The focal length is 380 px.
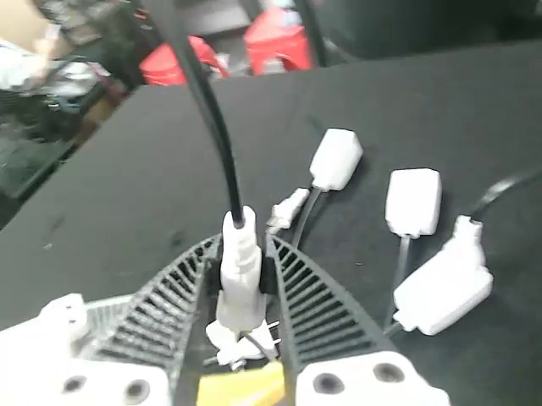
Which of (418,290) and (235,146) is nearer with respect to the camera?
(418,290)

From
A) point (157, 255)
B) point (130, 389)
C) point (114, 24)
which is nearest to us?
point (130, 389)

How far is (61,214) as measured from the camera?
1.847ft

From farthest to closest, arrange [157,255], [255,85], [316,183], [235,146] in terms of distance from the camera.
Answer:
[255,85] > [235,146] > [157,255] > [316,183]

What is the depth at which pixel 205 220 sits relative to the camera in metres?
0.400

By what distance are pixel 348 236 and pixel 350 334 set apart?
22.1 cm

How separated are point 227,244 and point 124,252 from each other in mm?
350

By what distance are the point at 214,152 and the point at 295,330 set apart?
1.335ft

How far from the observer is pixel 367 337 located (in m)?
0.086

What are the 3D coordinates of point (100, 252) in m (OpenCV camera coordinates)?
(-0.194, 0.064, 0.451)

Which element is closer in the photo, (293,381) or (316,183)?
(293,381)

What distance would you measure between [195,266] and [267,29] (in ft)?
4.773

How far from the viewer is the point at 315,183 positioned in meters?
0.332

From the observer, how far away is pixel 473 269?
0.214 m

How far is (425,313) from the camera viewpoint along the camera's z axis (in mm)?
218

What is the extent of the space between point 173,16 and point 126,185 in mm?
486

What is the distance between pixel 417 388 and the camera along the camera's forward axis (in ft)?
0.244

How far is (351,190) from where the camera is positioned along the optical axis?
33.4cm

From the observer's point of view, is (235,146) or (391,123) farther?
(235,146)

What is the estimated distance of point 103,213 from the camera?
50.7 centimetres

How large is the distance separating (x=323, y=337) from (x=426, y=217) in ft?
0.646

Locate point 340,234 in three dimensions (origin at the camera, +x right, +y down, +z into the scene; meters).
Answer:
(0.059, 0.030, 0.308)

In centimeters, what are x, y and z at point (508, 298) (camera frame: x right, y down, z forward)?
(14.1, 5.8, 22.4)
